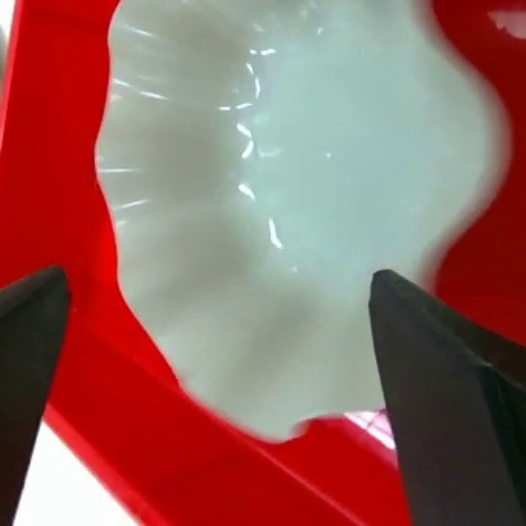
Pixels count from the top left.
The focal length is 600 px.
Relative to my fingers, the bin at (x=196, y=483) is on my left.
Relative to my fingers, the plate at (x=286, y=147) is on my right.
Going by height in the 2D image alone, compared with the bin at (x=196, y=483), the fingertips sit higher.
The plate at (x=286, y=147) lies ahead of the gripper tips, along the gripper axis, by 4.4 in.
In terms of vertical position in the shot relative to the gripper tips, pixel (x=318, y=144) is further up.
